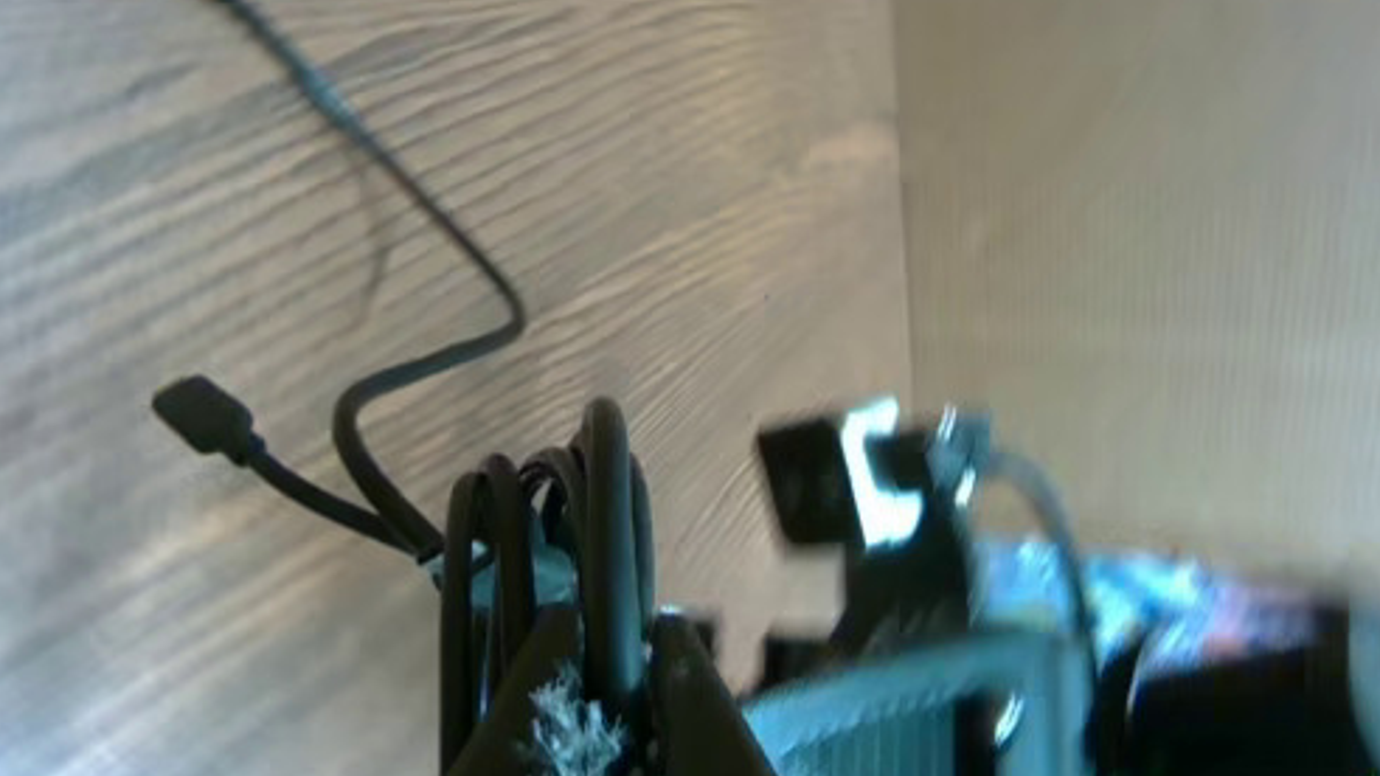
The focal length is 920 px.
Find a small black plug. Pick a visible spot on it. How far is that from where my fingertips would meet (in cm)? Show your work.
Where the fingertips would meet: at (623, 653), depth ~ 9.5 cm
Small black plug: at (200, 411), depth ~ 25.9 cm
Ahead = object depth - fingertip depth = 25.9 - 9.5 = 16.4 cm
Right of the fingertips ~ -12.2 cm
Down from the fingertips ~ -1.0 cm
Distance = sqrt(ahead**2 + right**2 + down**2) = sqrt(16.4**2 + (-12.2)**2 + (-1.0)**2) = 20.5 cm
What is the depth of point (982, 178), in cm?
81.3
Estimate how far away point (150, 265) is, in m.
0.244
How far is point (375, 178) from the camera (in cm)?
31.1
